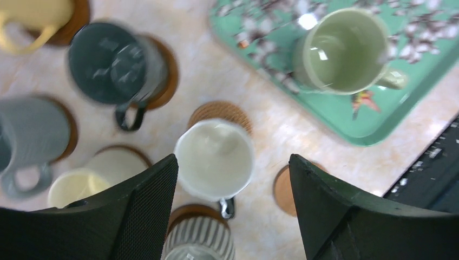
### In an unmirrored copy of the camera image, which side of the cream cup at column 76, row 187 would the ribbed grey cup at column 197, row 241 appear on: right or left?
right

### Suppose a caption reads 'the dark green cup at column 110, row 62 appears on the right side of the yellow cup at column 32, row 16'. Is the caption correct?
yes

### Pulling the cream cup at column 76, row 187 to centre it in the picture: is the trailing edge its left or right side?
left

